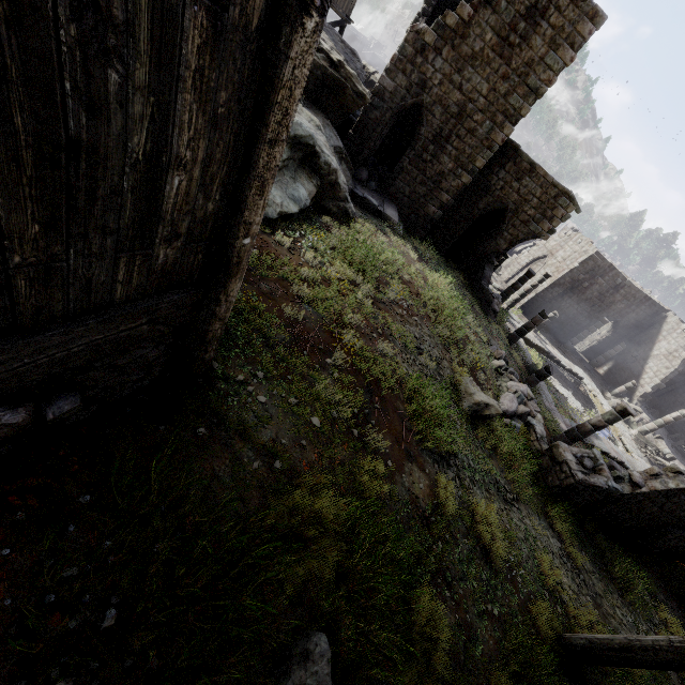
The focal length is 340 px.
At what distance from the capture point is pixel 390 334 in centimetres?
804

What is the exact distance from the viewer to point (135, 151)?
1.54 meters

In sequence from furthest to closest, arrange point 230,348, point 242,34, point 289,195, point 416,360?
point 289,195
point 416,360
point 230,348
point 242,34

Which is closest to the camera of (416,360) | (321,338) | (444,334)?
(321,338)

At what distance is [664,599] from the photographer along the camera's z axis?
1173cm

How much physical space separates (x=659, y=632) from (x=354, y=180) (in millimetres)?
19561

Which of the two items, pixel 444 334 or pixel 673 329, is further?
pixel 673 329

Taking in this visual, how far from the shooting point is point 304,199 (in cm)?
987

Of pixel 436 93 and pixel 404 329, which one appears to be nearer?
pixel 404 329

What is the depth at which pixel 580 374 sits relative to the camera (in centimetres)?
2623

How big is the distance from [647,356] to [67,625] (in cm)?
3811

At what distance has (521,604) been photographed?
6578mm

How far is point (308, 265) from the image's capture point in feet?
26.0

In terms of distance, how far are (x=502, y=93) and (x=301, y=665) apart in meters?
19.0

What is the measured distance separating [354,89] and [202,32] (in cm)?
1524

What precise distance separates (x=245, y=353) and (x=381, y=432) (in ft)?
8.39

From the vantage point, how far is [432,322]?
1047cm

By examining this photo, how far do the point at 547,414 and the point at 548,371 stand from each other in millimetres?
2111

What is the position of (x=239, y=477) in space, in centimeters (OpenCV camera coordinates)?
(-103, 136, 343)

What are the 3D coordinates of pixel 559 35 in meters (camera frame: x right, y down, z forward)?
(8.36, -11.83, 13.21)

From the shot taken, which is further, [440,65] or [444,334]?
[440,65]

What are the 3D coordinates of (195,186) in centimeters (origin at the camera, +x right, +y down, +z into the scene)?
(-86, -90, 199)

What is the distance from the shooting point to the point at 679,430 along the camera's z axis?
32.4m
